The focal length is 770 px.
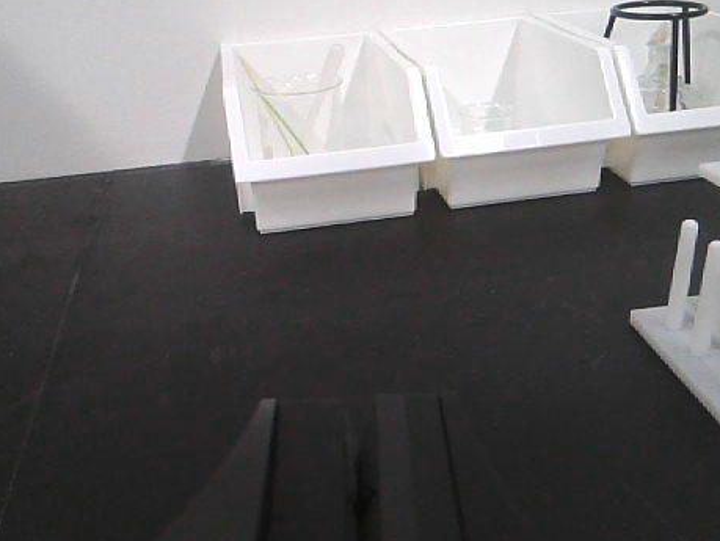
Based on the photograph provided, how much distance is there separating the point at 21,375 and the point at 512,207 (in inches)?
15.55

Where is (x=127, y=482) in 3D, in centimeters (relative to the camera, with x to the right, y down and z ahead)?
(-11.4, 10.4, 38.1)

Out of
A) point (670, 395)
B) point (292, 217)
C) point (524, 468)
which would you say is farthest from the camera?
point (292, 217)

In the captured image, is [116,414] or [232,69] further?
[232,69]

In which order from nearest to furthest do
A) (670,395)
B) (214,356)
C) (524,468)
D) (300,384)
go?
1. (524,468)
2. (670,395)
3. (300,384)
4. (214,356)

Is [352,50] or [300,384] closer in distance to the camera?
[300,384]

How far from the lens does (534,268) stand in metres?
0.551

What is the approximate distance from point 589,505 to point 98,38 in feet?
2.056

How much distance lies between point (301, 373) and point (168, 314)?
123 mm

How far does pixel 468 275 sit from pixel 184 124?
39.1 cm

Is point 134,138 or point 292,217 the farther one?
point 134,138

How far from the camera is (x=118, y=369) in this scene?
1.547 ft

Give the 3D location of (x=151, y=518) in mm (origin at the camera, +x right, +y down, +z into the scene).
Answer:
(-96, 114, 359)

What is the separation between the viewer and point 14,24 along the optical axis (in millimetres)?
729

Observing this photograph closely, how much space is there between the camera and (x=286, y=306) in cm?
52.5

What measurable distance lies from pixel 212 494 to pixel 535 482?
0.301 meters

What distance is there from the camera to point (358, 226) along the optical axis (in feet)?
2.088

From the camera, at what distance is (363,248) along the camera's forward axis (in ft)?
1.964

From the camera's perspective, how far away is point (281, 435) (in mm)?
103

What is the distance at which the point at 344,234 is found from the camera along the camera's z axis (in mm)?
625

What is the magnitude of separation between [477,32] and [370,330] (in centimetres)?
42.8

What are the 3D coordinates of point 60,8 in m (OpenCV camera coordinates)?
(-0.282, -0.247, 0.729)

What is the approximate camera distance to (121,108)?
78.0cm
